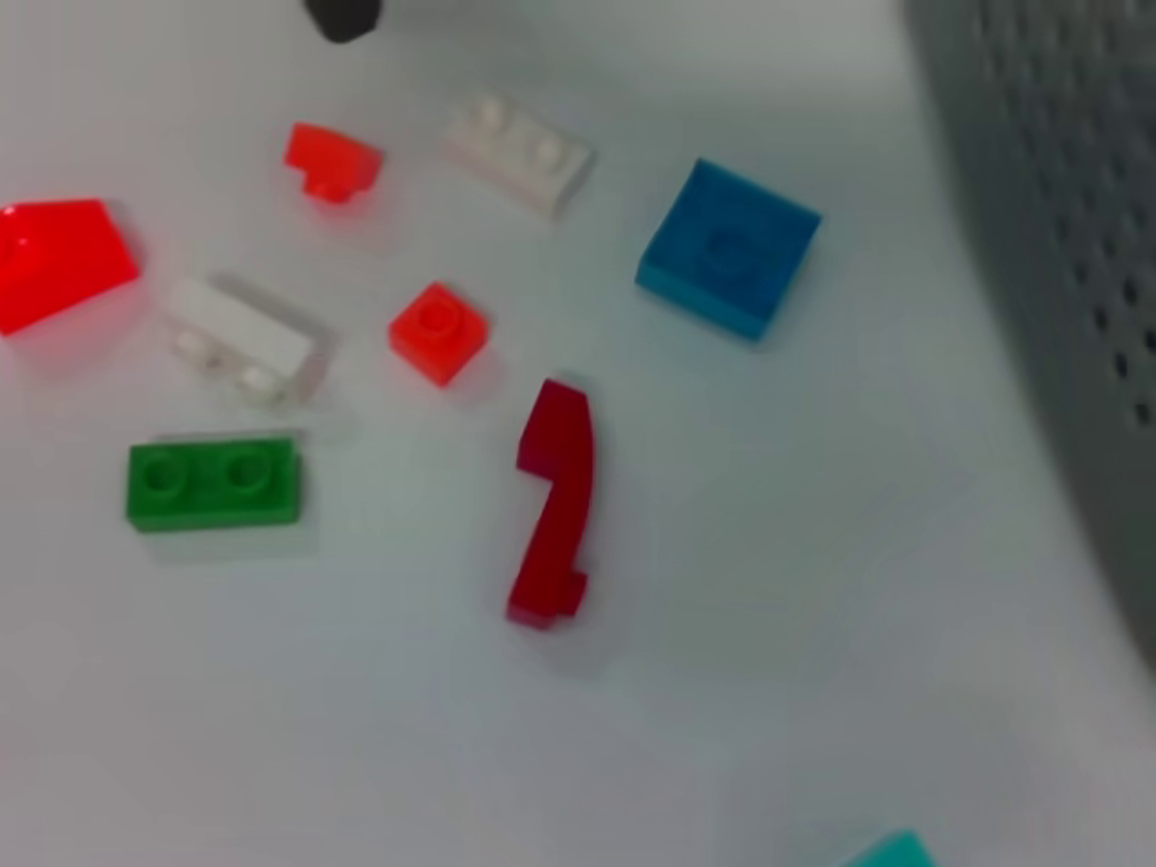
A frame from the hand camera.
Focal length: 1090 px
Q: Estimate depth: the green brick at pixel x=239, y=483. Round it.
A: 0.22 m.
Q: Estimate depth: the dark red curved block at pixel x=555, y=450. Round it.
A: 0.22 m.
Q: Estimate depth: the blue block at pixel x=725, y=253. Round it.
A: 0.24 m.
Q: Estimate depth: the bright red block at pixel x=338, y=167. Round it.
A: 0.24 m.
